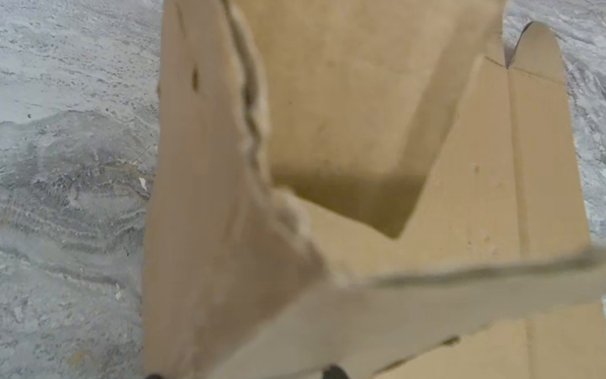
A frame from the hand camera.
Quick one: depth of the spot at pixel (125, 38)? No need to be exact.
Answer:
0.26 m.
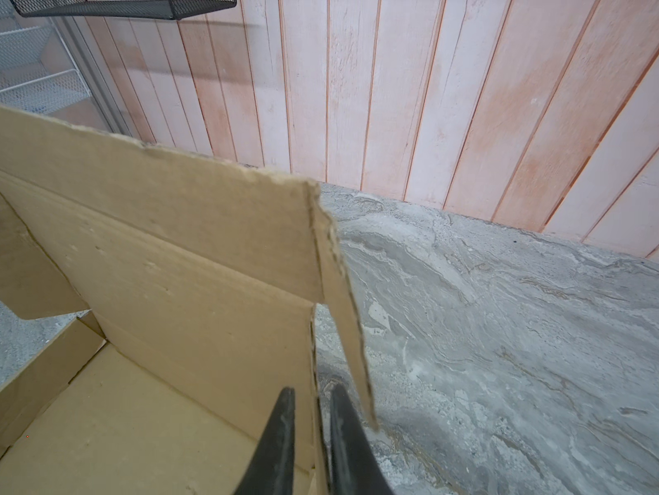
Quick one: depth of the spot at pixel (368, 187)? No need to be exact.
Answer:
0.50 m.
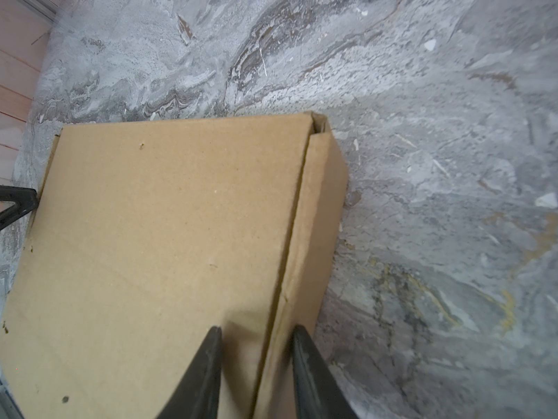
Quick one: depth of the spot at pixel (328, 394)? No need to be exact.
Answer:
0.06 m.
